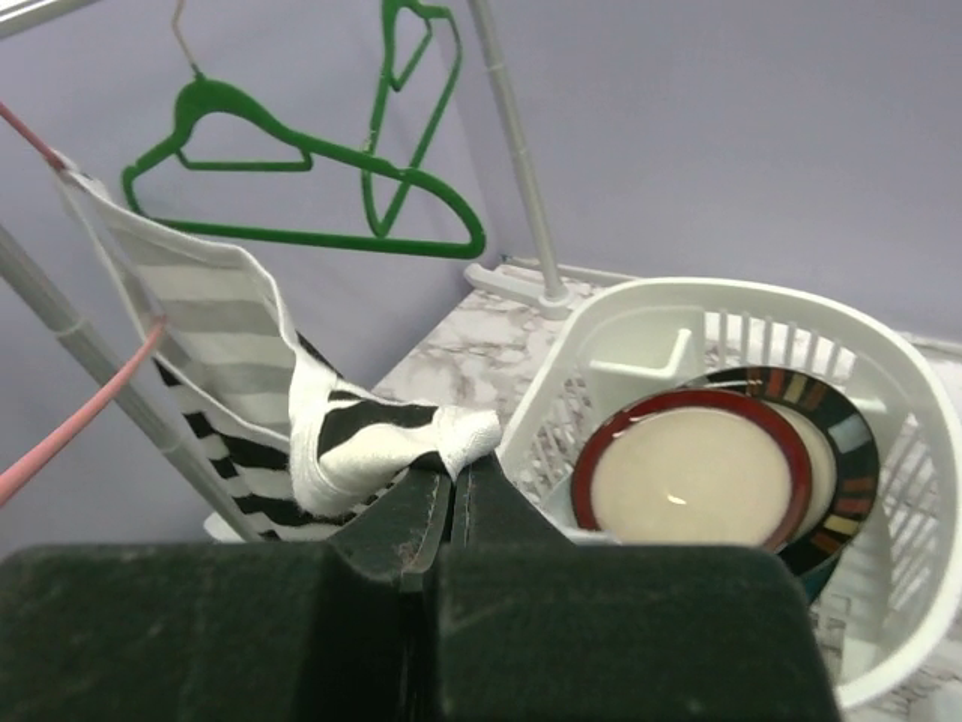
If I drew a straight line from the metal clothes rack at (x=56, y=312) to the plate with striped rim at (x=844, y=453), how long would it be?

About 58.5 centimetres.

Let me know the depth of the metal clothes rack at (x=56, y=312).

About 38.0 centimetres.

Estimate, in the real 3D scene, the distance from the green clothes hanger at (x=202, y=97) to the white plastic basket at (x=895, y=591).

About 63.4 centimetres.

